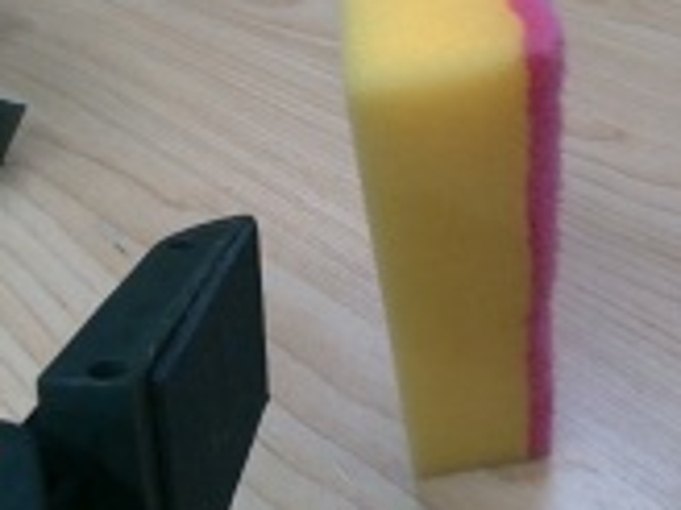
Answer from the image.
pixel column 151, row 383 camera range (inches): 2.9
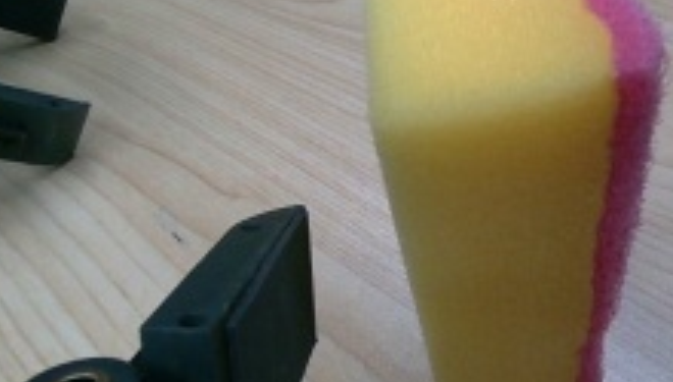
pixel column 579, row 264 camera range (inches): 3.2
